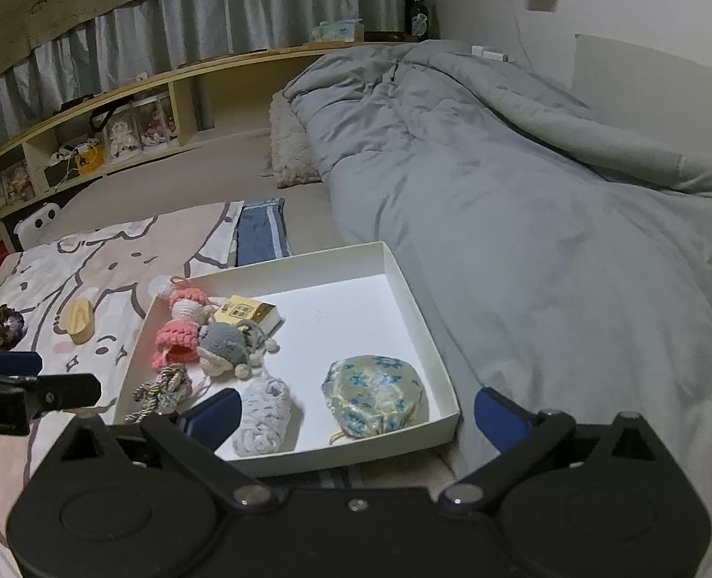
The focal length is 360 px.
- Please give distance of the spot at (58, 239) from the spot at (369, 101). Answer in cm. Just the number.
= 86.5
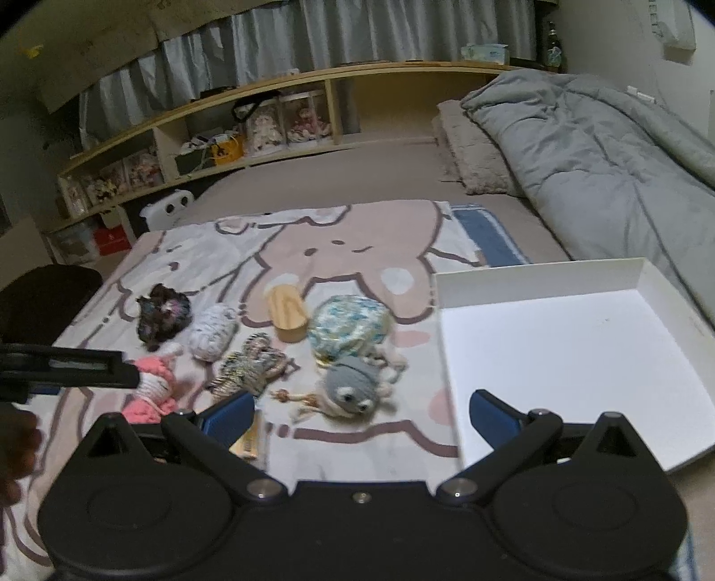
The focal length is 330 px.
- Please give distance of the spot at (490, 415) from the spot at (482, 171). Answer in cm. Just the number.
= 75.5
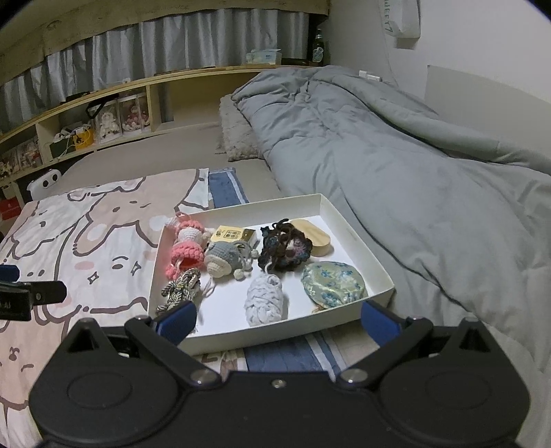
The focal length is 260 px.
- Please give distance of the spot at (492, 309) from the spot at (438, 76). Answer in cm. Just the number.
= 84.5
